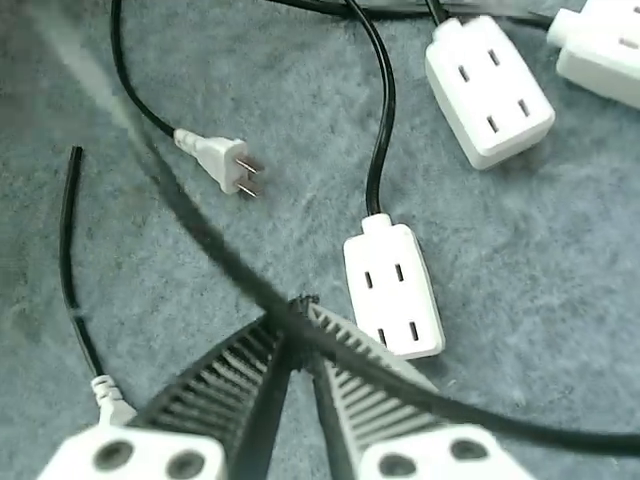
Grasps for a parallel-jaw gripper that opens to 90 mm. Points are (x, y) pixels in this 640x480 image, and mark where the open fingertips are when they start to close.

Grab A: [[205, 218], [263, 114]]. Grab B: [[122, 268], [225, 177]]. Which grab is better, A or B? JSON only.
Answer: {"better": "A", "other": "finger_hits_object"}

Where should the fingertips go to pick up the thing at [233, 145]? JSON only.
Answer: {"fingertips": [[180, 209], [291, 114]]}

